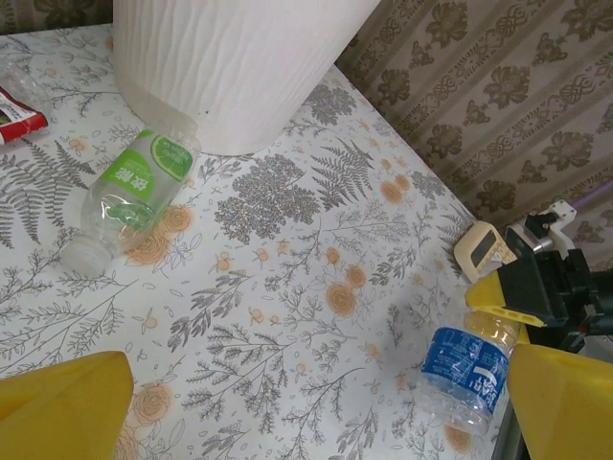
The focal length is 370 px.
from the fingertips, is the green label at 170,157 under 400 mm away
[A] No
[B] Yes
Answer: B
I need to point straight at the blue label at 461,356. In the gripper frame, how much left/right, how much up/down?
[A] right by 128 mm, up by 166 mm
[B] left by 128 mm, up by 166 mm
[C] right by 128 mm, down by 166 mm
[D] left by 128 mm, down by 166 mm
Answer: C
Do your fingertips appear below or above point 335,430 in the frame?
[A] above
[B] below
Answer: A
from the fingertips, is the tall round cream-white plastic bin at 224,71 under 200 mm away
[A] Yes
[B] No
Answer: B
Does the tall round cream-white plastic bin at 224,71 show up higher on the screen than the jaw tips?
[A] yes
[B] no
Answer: A
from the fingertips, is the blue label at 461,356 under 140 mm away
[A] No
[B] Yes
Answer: A
